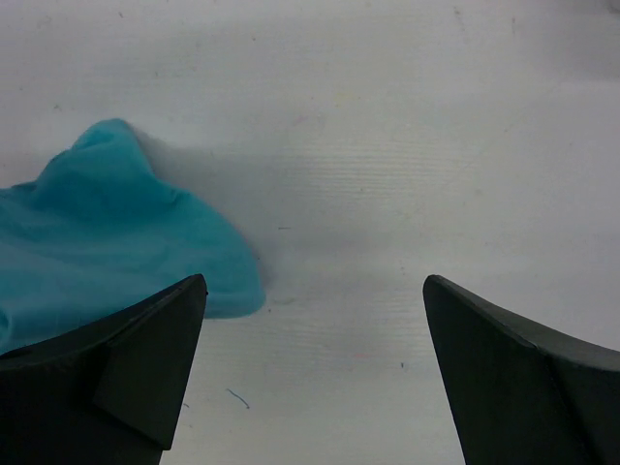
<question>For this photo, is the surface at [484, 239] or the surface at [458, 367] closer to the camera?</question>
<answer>the surface at [458, 367]</answer>
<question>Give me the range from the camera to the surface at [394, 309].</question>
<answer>about 0.297 meters</answer>
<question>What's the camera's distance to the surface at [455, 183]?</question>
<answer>about 0.288 meters</answer>
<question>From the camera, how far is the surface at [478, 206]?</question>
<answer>about 0.288 meters</answer>
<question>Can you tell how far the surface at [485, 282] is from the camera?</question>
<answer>about 0.291 meters</answer>
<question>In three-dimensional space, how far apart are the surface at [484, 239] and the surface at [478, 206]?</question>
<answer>about 0.026 meters</answer>
